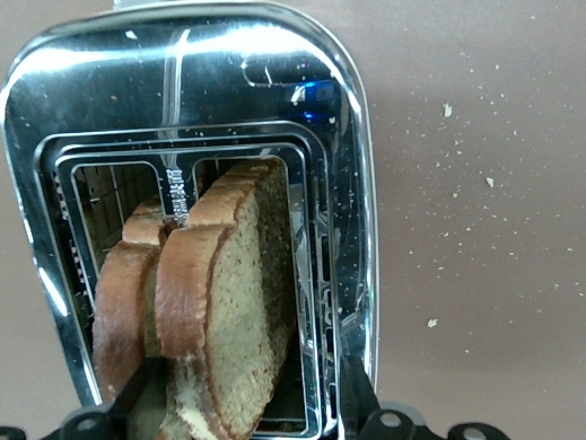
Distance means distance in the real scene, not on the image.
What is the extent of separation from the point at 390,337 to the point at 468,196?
147 millimetres

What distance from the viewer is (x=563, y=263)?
1.182 feet

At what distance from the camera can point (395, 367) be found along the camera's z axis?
41.6cm

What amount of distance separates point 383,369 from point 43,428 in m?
0.396

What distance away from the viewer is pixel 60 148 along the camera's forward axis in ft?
0.558

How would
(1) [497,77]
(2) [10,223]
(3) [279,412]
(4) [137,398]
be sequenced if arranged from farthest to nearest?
(2) [10,223] → (1) [497,77] → (3) [279,412] → (4) [137,398]

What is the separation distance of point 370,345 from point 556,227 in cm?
23.7

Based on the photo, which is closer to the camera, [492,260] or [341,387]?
[341,387]

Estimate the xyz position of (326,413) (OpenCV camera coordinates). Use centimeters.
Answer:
(1.6, 9.2, 21.0)

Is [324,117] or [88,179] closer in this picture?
[324,117]

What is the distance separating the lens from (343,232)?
0.566ft

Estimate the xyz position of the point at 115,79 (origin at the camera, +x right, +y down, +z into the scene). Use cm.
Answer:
(-6.5, -5.1, 15.6)

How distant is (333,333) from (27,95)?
15.6cm

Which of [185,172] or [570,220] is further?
[570,220]

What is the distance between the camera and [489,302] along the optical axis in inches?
14.99

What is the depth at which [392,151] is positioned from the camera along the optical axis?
340 mm

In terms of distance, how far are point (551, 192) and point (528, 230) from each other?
3.4cm

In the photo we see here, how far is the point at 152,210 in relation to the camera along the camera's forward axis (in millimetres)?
188

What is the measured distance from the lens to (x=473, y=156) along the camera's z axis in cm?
33.5

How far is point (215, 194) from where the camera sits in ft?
0.552

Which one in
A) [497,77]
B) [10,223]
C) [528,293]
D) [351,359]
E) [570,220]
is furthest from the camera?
[10,223]

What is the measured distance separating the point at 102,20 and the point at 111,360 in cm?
12.0

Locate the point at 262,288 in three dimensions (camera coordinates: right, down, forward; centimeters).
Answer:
(-1.3, 2.9, 18.4)
